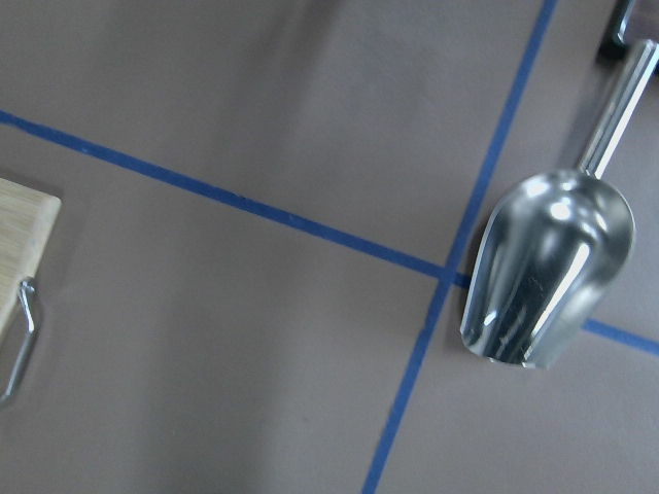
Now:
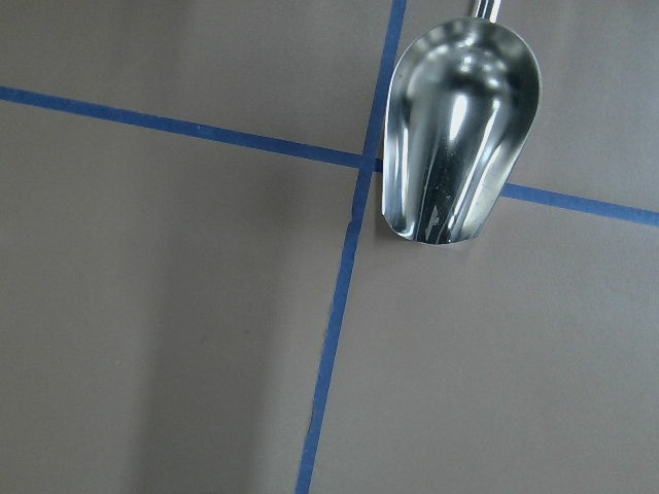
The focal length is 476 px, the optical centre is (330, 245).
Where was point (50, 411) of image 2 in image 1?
[105, 469]
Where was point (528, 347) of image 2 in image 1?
[573, 472]
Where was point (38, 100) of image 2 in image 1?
[138, 166]
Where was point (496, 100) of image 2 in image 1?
[588, 244]
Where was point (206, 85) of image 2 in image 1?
[304, 177]
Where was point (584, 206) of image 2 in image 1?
[645, 346]
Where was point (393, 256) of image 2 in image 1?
[459, 368]
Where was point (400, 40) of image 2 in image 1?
[496, 165]
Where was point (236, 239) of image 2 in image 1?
[311, 329]
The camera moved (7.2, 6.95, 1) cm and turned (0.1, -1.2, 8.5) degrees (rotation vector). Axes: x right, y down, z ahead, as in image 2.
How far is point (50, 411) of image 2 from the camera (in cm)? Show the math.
Match in image 1: (105, 469)
Lens distortion: small
With the camera's turn undone = (105, 469) rotated by (-0.1, 1.2, -8.5) degrees = (152, 498)
Parallax in x = 152 - 50 = 102 px
Pixels from centre = 152 - 330 = -178 px
Depth = (focal length × move right - pixels from centre × move ahead) / parallax = (476 × 7.2 - (-178) × 1) / 102 = (3427.2 - (-178)) / 102 = 3605.2 / 102 = 35.3 cm
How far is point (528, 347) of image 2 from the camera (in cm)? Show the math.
Match in image 1: (573, 472)
Lens distortion: small
With the camera's turn undone = (573, 472) rotated by (-0.1, 1.2, -8.5) degrees = (617, 436)
Parallax in x = 617 - 528 = 89 px
Pixels from centre = 617 - 330 = 287 px
Depth = (focal length × move right - pixels from centre × move ahead) / parallax = (476 × 7.2 - 287 × 1) / 89 = (3427.2 - 287) / 89 = 3140.2 / 89 = 35.3 cm
